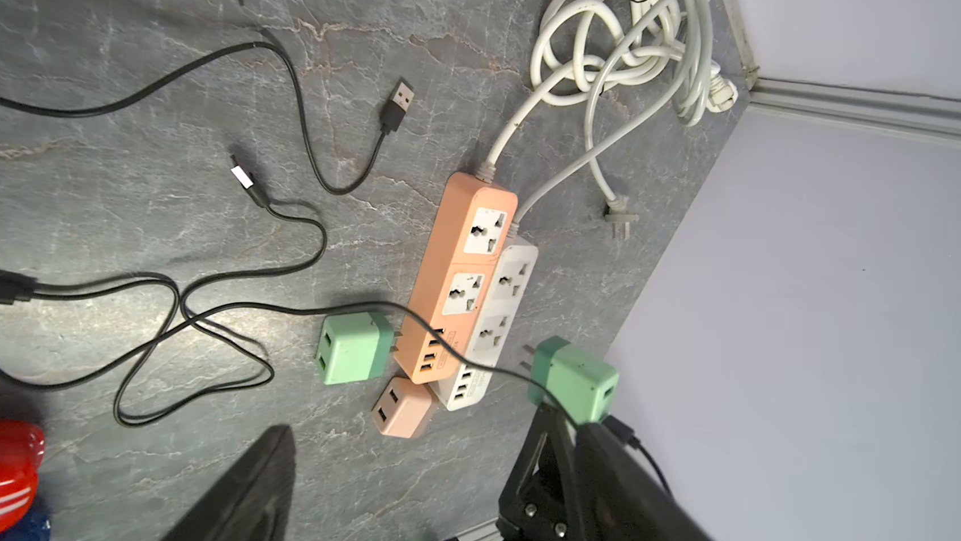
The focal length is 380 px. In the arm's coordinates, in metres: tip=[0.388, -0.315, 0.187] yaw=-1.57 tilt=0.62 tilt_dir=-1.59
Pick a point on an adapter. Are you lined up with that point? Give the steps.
Adapter: pixel (576, 377)
Spot straight below the gripper: (253, 208)
Error right in the image ≈ 0.137 m
Error up in the image ≈ -0.094 m
Image right, in the arm's axes = (cos(yaw), sin(yaw)) = (cos(-1.57), sin(-1.57)) = (0.001, -1.000)
Image up, in the arm's axes = (-sin(yaw), cos(yaw)) = (1.000, 0.001)
Move = error right × image right + error up × image up = 0.137 × (0.001, -1.000) + (-0.094) × (1.000, 0.001) = (-0.094, -0.137) m
Goal = tip + move = (0.388, -0.315) + (-0.094, -0.137) = (0.294, -0.452) m
Distance to move = √((-0.094)² + (-0.137)²) = 0.166 m
Lined up (within 0.02 m)? 0.166 ≥ 0.02, so no
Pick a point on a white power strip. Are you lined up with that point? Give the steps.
White power strip: pixel (502, 306)
Spot straight below the gripper: (253, 208)
Error right in the image ≈ 0.175 m
Error up in the image ≈ -0.121 m
Image right, in the arm's axes = (cos(yaw), sin(yaw)) = (cos(-1.57), sin(-1.57)) = (0.001, -1.000)
Image up, in the arm's axes = (-sin(yaw), cos(yaw)) = (1.000, 0.001)
Move = error right × image right + error up × image up = 0.175 × (0.001, -1.000) + (-0.121) × (1.000, 0.001) = (-0.121, -0.175) m
Goal = tip + move = (0.388, -0.315) + (-0.121, -0.175) = (0.267, -0.490) m
Distance to move = √((-0.121)² + (-0.175)²) = 0.213 m
Lined up (within 0.02 m)? 0.213 ≥ 0.02, so no
